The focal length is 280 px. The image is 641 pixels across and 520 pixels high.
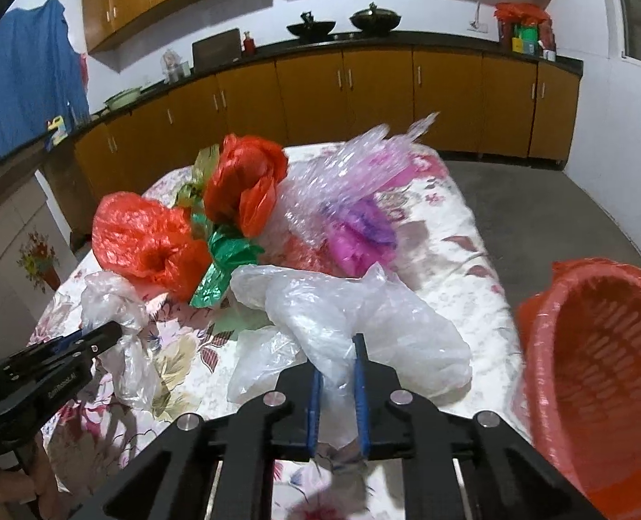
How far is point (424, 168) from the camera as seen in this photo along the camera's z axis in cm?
36.1

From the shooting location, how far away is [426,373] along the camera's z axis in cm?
11.2

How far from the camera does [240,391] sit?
0.112 m

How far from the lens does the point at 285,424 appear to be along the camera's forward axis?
0.065 metres

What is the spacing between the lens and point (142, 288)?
8.89 inches

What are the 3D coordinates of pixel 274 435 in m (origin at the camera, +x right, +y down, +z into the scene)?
(-0.012, 0.045, 0.062)

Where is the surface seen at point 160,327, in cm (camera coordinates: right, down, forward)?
(-13.8, 5.6, 21.1)

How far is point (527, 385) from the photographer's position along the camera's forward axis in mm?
124

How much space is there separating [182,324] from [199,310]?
0.77 inches

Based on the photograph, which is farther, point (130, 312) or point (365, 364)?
point (130, 312)

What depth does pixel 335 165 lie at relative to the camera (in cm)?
18.5

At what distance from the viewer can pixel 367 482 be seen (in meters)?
0.108

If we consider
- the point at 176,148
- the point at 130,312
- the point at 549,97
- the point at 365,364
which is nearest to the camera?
the point at 365,364

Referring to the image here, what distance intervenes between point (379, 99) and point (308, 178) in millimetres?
1494

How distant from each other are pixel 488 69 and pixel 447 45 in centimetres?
27.3

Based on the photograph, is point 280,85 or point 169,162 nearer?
point 280,85

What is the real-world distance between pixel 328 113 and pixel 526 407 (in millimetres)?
1644
